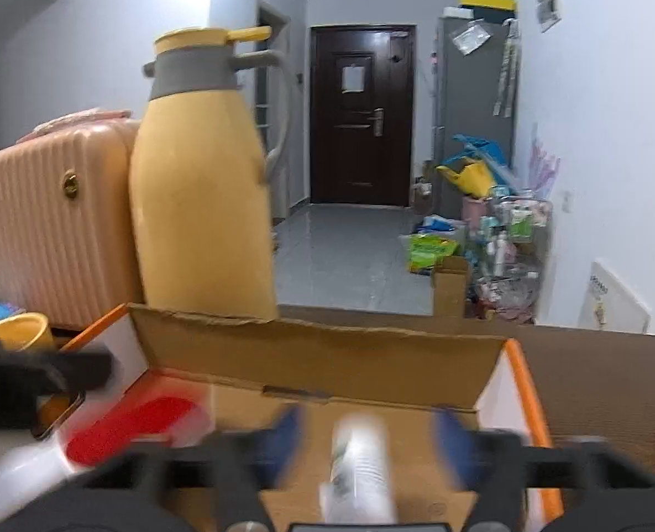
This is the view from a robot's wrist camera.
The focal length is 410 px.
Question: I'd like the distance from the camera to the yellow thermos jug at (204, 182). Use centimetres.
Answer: about 34.5 centimetres

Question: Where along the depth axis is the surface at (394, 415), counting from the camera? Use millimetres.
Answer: about 298 millimetres

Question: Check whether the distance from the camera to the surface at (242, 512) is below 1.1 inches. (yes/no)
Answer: no

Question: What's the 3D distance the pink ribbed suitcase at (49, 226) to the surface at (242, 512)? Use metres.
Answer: about 0.439 metres

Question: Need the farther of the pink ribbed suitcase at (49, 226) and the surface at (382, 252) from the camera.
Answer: the surface at (382, 252)

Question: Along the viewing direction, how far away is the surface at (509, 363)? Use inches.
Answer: about 9.9 inches

